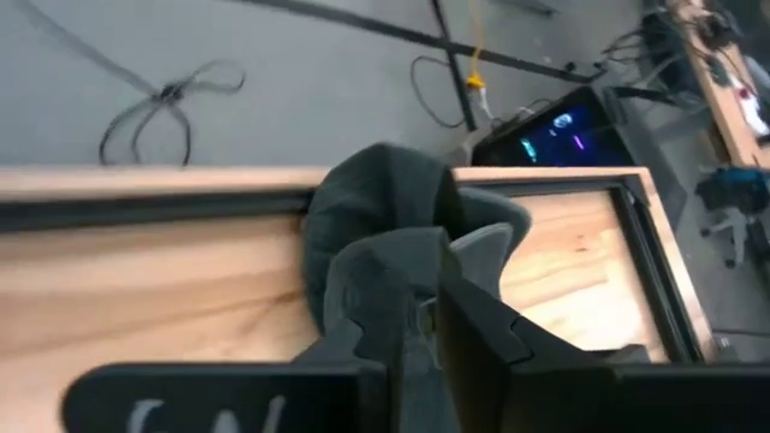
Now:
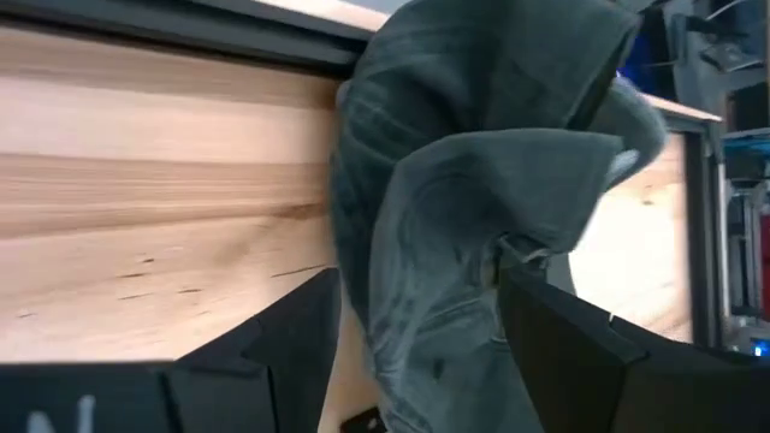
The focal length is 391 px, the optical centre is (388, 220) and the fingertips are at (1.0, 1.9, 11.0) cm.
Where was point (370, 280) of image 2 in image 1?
[326, 333]
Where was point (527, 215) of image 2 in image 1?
[409, 278]
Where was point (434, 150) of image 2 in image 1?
[349, 250]
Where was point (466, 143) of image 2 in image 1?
[365, 243]
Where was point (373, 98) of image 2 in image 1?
[322, 224]
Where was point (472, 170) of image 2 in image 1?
[371, 259]
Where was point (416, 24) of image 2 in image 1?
[339, 179]
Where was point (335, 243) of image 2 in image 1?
[311, 314]
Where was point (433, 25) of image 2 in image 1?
[349, 178]
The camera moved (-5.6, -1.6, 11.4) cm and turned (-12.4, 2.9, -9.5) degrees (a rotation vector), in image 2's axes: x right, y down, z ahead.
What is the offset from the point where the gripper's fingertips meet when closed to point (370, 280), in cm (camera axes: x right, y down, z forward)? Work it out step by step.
In image 1: (326, 333)
Lens distortion: small
Without the rotation = (326, 333) rotated by (12.4, -2.9, 9.5) degrees = (298, 234)
Parallax in x = 298 - 370 = -72 px
Pixels from centre = 298 - 388 = -90 px
Depth = (focal length * move right - pixels from centre * move ahead) / parallax = (391 * (-5.6) - (-90) * 11.4) / (-72) = (-2189.6 - (-1026)) / (-72) = -1163.6 / (-72) = 16.2 cm
Right of the camera = (x - centre x) * depth / focal length = (370 - 388) * 16.2 / 391 = -0.7 cm
Down from the camera = (y - centre y) * depth / focal length = (280 - 220) * 16.2 / 391 = 2.5 cm
From the fingertips = (right, down, depth) - fingertips = (-0.7, 2.5, 16.2) - (1.0, 1.9, 11.0) = (-1.7, 0.6, 5.2) cm
Is that point where the fingertips would close? no
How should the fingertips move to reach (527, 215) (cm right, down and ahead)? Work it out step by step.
In image 1: (409, 278)
Lens distortion: small
Without the rotation = (409, 278) rotated by (12.4, -2.9, 9.5) degrees = (386, 194)
Parallax in x = 386 - 527 = -141 px
Pixels from centre = 386 - 388 = -2 px
Depth = (focal length * move right - pixels from centre * move ahead) / parallax = (391 * (-5.6) - (-2) * 11.4) / (-141) = (-2189.6 - (-22.8)) / (-141) = -2166.8 / (-141) = 15.4 cm
Right of the camera = (x - centre x) * depth / focal length = (527 - 388) * 15.4 / 391 = 5.5 cm
Down from the camera = (y - centre y) * depth / focal length = (215 - 220) * 15.4 / 391 = -0.2 cm
From the fingertips = (right, down, depth) - fingertips = (5.5, -0.2, 15.4) - (1.0, 1.9, 11.0) = (4.5, -2.1, 4.4) cm
Is that point where the fingertips would close? no
